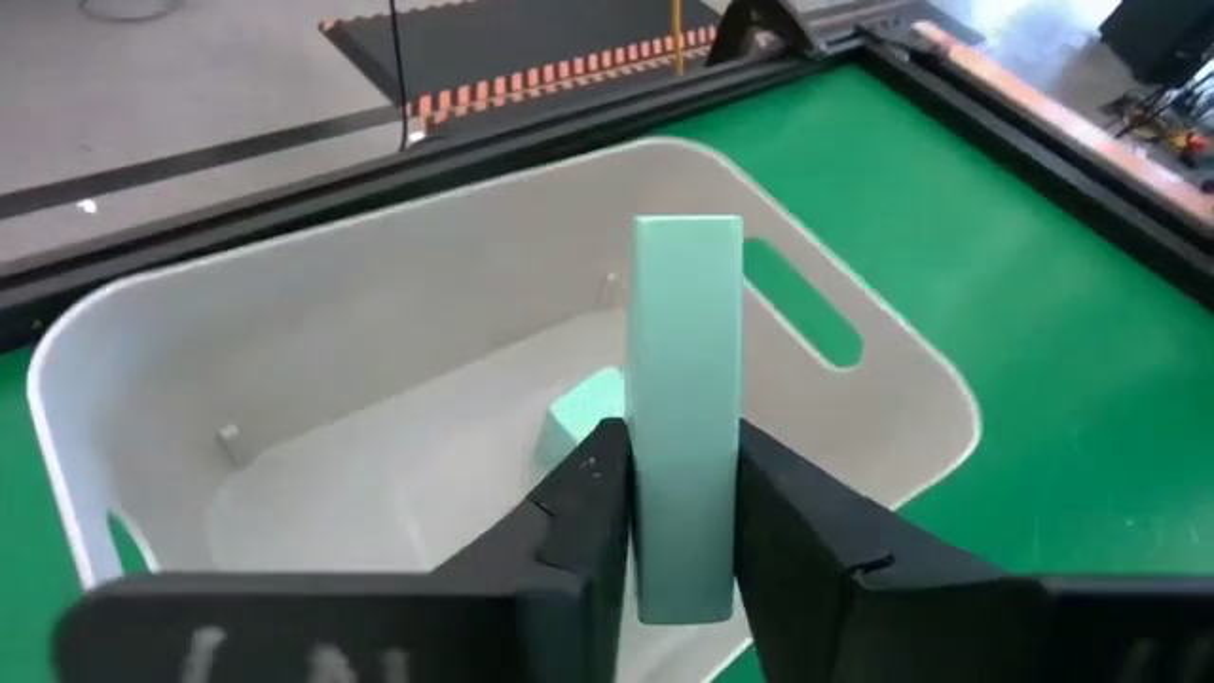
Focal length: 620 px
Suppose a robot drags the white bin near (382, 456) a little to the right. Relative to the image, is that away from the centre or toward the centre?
toward the centre
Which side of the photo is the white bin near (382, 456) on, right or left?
left
